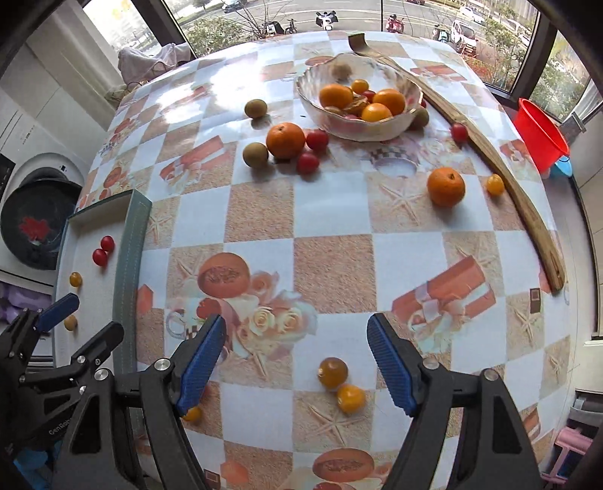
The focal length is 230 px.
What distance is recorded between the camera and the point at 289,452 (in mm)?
148

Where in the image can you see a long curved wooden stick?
(501, 170)

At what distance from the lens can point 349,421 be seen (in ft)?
0.487

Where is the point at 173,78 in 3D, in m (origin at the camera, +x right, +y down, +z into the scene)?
(-0.264, -0.384, 0.334)

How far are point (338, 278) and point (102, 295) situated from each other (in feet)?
0.954

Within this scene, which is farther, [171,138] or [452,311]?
[171,138]

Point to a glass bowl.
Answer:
(392,130)

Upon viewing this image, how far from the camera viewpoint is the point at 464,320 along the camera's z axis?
5.95 inches

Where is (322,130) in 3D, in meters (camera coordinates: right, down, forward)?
(0.027, -0.129, 0.209)

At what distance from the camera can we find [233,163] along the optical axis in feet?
0.764

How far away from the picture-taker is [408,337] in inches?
6.25

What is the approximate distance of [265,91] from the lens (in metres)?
0.261

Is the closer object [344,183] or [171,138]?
[344,183]

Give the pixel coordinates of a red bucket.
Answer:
(541,132)

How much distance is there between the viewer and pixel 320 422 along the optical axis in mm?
152

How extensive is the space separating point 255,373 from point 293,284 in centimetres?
8.2

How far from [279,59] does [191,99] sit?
164 millimetres

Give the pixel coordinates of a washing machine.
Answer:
(34, 222)

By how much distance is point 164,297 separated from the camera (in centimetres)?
20.6

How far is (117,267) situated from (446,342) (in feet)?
1.025
